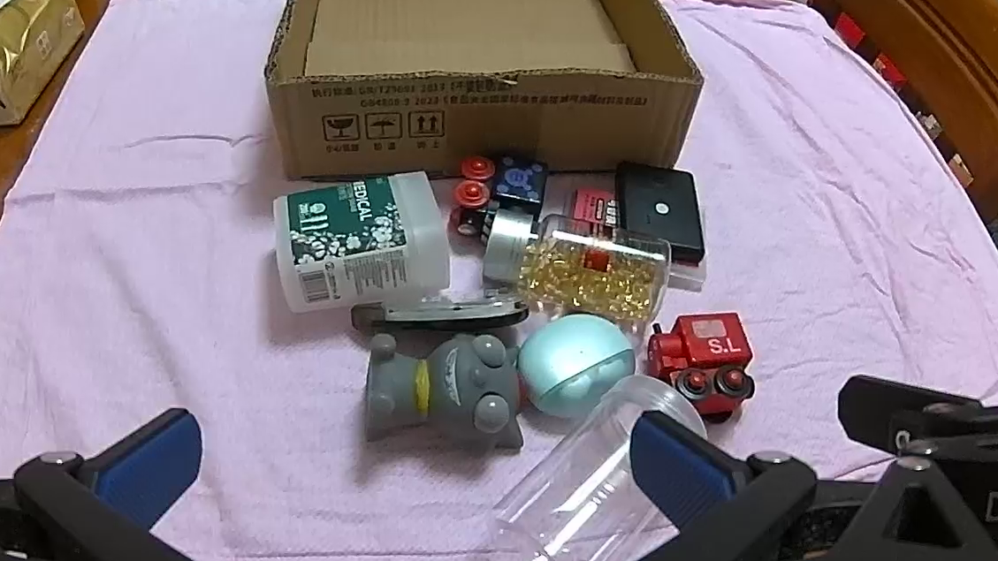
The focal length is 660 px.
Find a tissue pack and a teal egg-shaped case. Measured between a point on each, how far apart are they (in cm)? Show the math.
Tissue pack: at (0, 55), depth ≈ 41.6 cm
Teal egg-shaped case: at (575, 363), depth ≈ 29.7 cm
Offset in the image plane ≈ 44.4 cm
Depth offset = 41.6 - 29.7 = 11.9 cm
Distance = √(offset in the image plane² + depth offset²) = √(44.4² + 11.9²) = 46.0 cm
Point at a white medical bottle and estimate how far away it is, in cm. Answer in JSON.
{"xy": [357, 241], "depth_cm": 31.3}
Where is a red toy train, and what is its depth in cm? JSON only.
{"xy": [704, 356], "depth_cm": 29.2}
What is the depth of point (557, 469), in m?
0.28
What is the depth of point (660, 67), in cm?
40.7
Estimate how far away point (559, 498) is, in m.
0.28
